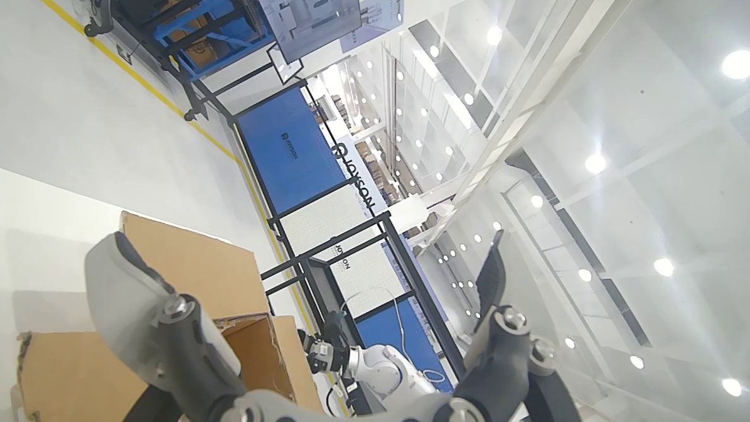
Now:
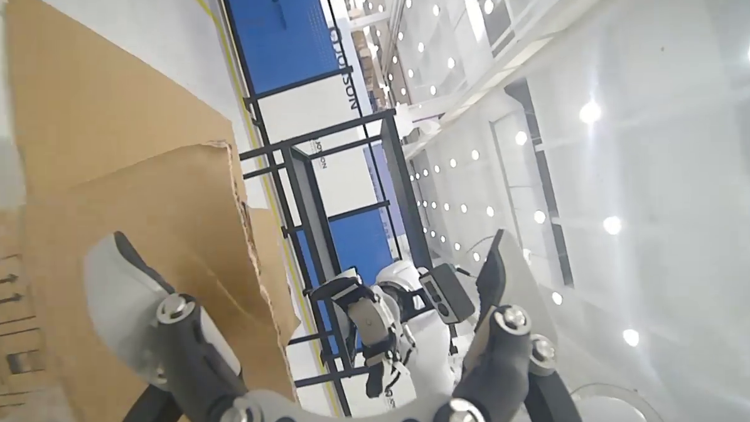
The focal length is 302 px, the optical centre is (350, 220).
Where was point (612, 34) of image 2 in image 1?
[589, 92]
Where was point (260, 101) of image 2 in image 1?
[282, 219]
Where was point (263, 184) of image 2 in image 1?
[293, 294]
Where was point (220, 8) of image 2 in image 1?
[242, 153]
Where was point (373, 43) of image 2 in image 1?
[375, 149]
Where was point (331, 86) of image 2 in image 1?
[343, 194]
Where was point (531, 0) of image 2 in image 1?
[505, 85]
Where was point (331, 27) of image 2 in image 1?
[333, 146]
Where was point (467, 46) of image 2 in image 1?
[460, 134]
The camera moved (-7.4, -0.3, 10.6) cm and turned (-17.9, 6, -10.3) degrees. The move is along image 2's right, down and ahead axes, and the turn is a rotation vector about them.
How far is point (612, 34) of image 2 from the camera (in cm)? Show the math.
Same point in image 1: (589, 92)
Lens distortion: too large to triangulate
Depth by eye ≈ 390.4 cm
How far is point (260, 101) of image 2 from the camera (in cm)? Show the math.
Same point in image 1: (282, 219)
Lens distortion: small
Without the rotation = (282, 219) rotated by (17.9, -6, 10.3) degrees = (253, 103)
Shift in x = 253 − 260 = -7 px, too small to triangulate
Depth by eye ≈ 306.9 cm
